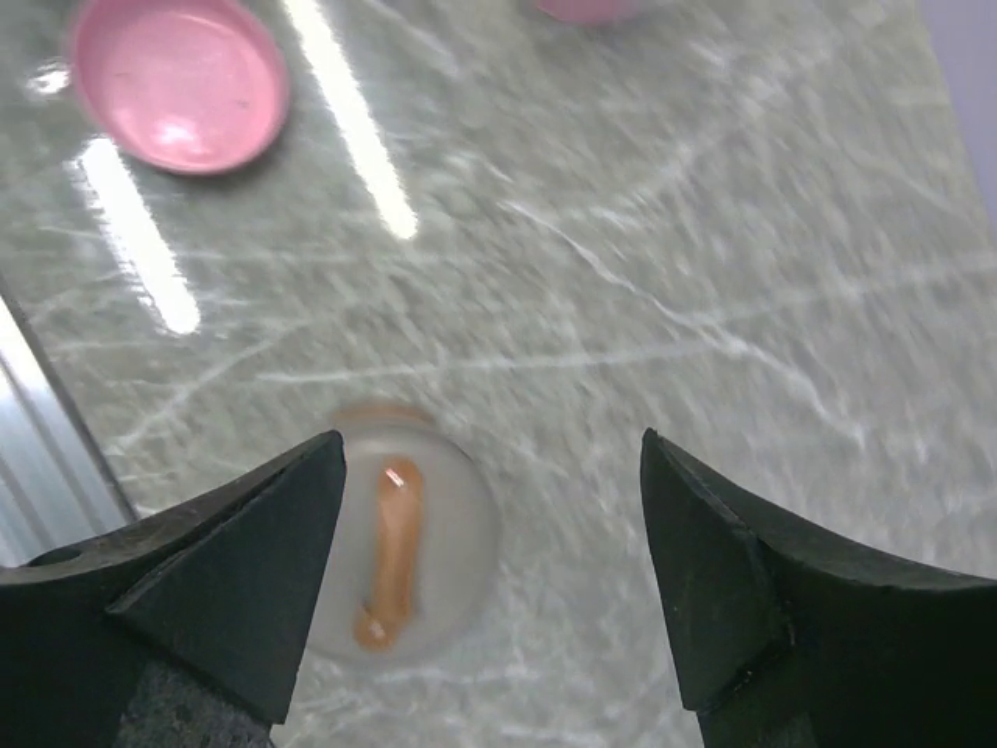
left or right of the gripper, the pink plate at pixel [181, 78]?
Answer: left
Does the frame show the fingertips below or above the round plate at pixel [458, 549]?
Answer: above
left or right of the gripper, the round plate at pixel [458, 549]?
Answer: left
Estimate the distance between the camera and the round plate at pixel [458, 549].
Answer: 271 mm
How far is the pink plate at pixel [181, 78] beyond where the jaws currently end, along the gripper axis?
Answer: 293 mm
